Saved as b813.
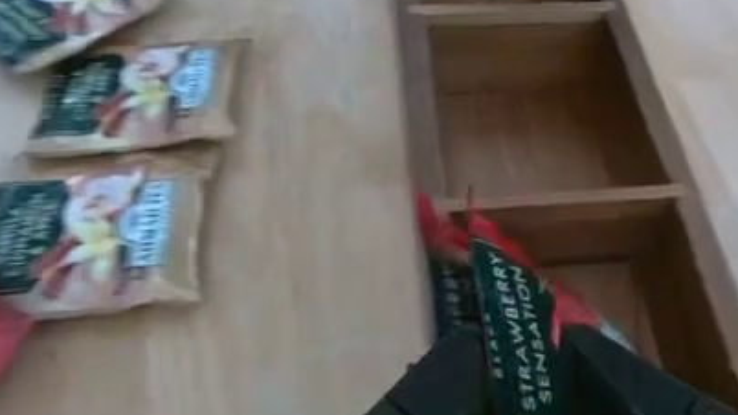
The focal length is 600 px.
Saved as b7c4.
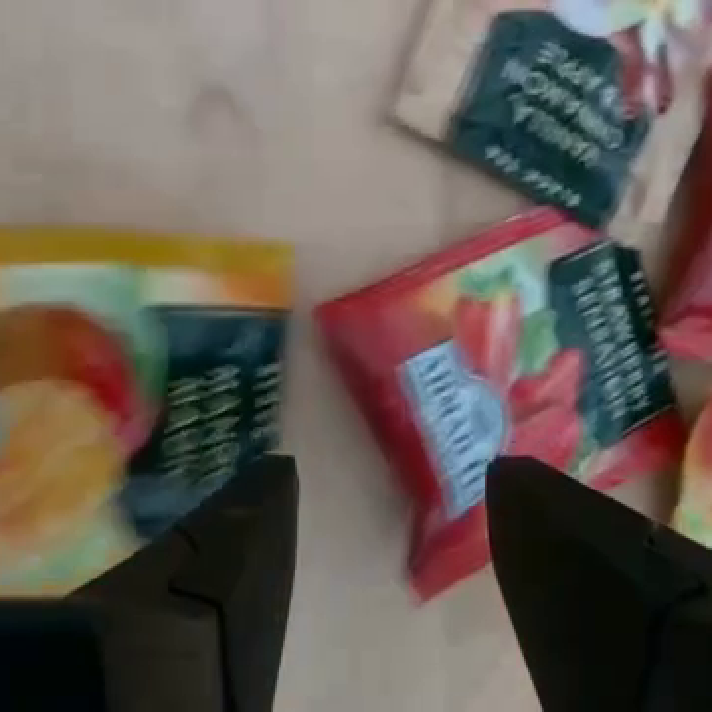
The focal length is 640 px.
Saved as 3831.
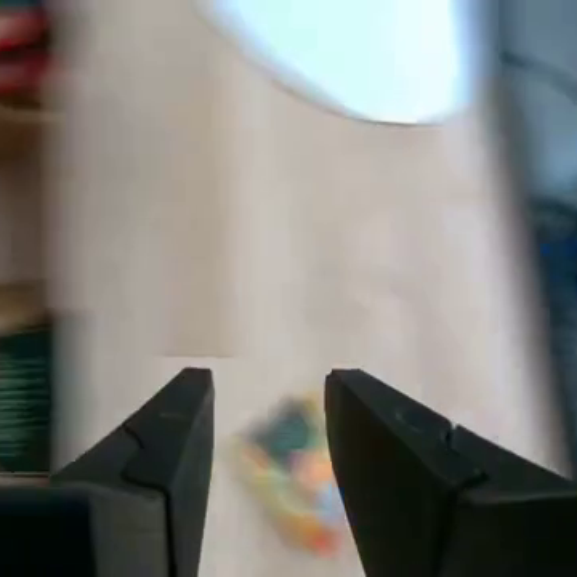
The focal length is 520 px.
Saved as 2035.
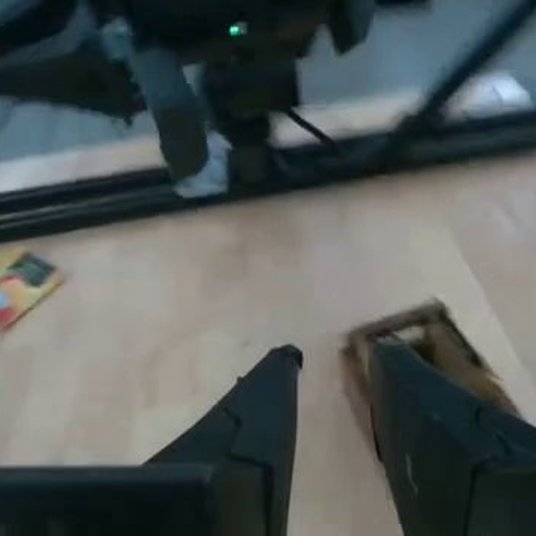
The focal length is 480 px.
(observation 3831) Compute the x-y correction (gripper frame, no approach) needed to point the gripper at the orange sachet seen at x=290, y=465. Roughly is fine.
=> Right 3 centimeters, down 13 centimeters
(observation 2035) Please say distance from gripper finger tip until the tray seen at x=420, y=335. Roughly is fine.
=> 20 centimeters
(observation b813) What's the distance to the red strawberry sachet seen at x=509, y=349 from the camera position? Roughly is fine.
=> 12 centimeters
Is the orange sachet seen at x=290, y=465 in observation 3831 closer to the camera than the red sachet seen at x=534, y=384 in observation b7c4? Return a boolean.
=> False
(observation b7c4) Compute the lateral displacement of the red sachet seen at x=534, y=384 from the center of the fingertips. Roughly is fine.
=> Right 3 centimeters
